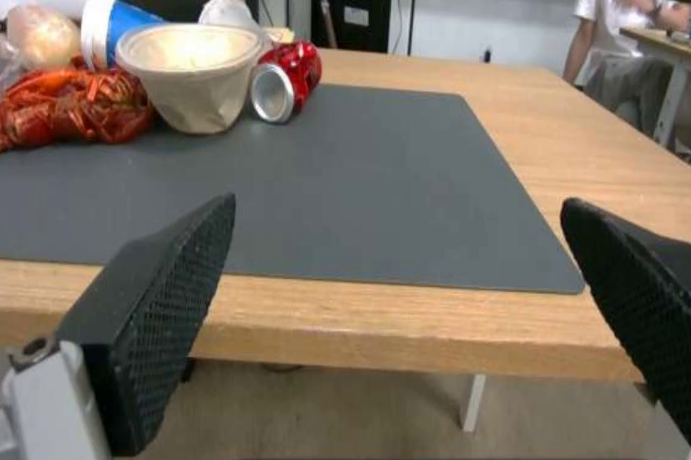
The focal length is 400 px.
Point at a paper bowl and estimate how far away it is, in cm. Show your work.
Pixel: (191, 76)
Opposite edges: (131, 73), (248, 83)
Span in the image = sqrt((248 - 131)^2 + (83 - 73)^2) = 117 px
Real span ≈ 11.0 cm
Distance from the camera = focal length * real span / span in the image = 400 * 11.0 / 117 = 37.6 cm
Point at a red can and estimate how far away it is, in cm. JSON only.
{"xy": [286, 74], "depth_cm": 45.4}
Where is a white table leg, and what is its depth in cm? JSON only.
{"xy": [471, 406], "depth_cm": 103.5}
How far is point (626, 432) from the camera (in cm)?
109.8
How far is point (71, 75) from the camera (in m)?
0.42
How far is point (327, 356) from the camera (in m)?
0.23
